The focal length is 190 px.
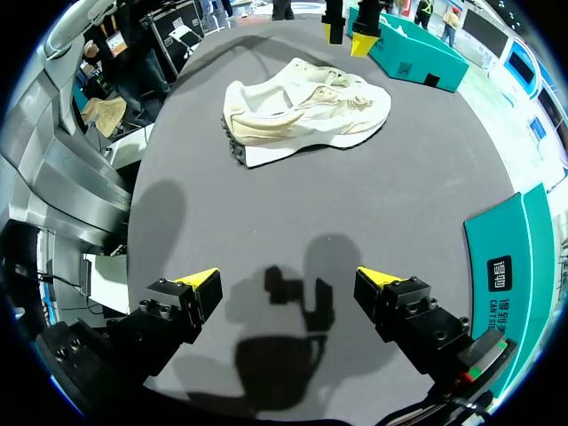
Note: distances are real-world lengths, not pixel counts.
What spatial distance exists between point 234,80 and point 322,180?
0.345 metres

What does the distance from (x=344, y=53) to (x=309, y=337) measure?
2.220 ft

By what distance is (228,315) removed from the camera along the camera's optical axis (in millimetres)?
211

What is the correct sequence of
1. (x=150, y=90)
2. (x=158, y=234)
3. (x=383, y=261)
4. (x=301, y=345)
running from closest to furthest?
(x=301, y=345), (x=383, y=261), (x=158, y=234), (x=150, y=90)

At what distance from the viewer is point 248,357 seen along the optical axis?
18.7cm

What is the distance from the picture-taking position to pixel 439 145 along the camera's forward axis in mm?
284

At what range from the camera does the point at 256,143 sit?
10.12 inches

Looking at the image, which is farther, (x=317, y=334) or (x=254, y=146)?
(x=254, y=146)

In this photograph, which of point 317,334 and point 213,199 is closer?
point 317,334

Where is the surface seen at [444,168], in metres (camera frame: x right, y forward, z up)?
(0.301, 0.266, 0.069)

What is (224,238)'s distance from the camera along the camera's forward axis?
24.9 centimetres

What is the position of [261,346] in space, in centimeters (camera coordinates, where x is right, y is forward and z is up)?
(-3.5, 19.3, -18.7)

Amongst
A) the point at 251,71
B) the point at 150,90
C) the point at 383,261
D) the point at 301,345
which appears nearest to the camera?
the point at 301,345

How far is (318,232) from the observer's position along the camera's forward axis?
0.801 feet

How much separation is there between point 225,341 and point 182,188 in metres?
0.247

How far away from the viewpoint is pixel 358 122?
251 mm

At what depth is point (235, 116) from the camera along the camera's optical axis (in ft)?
0.704

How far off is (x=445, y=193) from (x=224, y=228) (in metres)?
0.377

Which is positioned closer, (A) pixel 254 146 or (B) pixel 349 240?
(B) pixel 349 240

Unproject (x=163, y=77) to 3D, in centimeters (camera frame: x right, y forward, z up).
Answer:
(-89.3, 90.1, 90.8)

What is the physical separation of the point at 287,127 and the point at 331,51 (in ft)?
1.403

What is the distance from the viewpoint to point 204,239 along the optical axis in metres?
0.250

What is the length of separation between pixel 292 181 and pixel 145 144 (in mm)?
770
